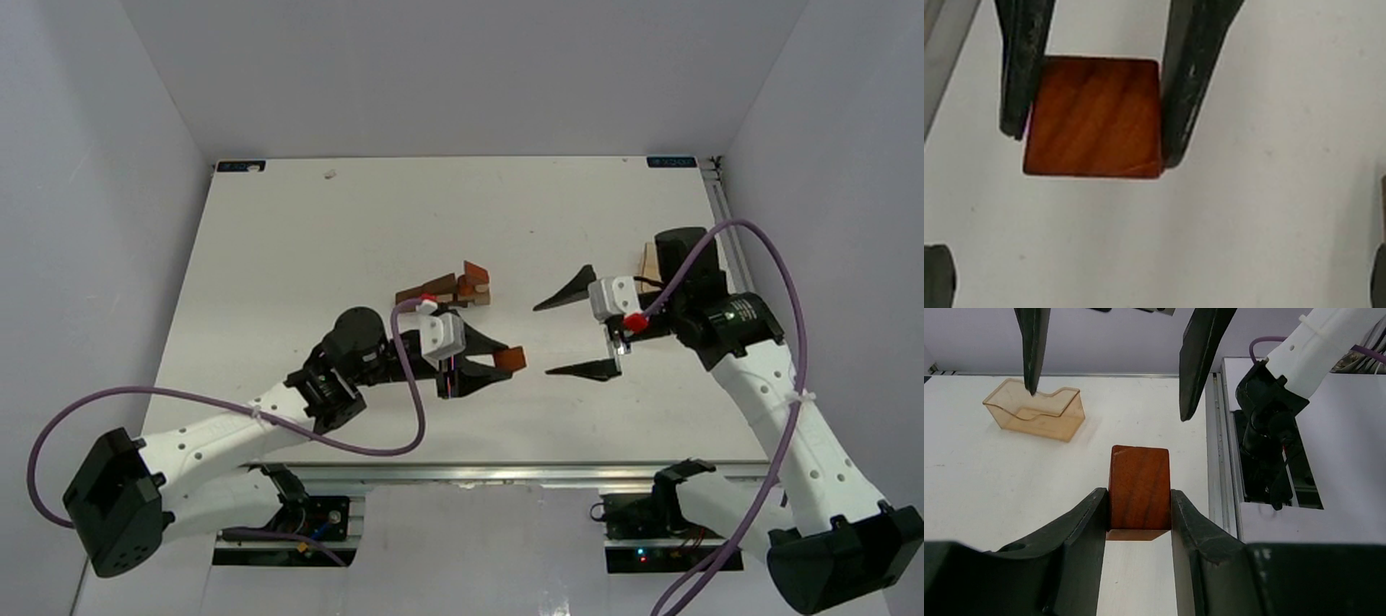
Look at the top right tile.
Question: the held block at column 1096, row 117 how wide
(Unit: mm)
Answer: Around 29 millimetres, I'd say.

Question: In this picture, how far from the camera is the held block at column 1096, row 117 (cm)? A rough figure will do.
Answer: That's 18 centimetres.

